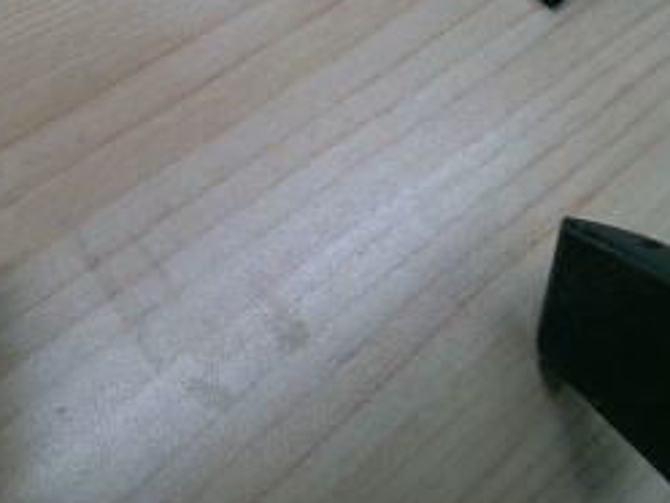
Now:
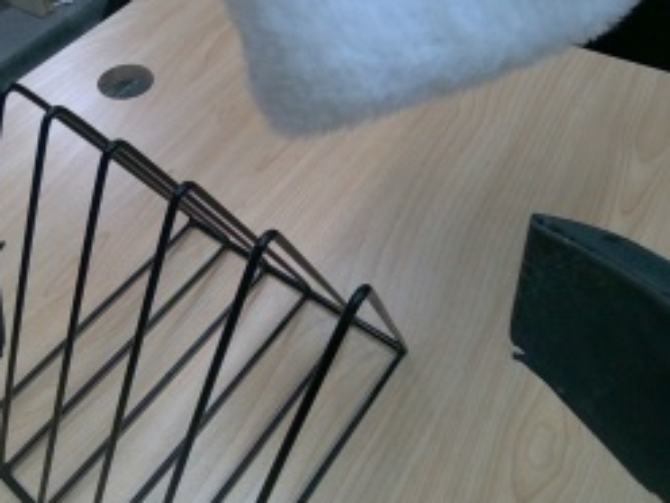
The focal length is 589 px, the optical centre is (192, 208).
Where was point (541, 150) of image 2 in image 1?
out of view
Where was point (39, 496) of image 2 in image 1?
out of view
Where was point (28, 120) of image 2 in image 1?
out of view
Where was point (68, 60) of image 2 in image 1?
out of view
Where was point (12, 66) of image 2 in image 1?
out of view
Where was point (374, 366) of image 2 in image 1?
out of view
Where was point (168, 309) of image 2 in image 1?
out of view
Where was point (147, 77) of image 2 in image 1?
out of view
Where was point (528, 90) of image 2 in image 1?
out of view
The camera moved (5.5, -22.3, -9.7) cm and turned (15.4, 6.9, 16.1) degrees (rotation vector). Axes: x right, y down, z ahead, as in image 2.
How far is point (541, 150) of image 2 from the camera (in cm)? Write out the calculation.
In image 1: out of view, so can't triangulate
Estimated depth ≈ 42.8 cm
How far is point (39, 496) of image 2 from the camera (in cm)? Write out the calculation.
In image 1: out of view, so can't triangulate
Estimated depth ≈ 28.6 cm
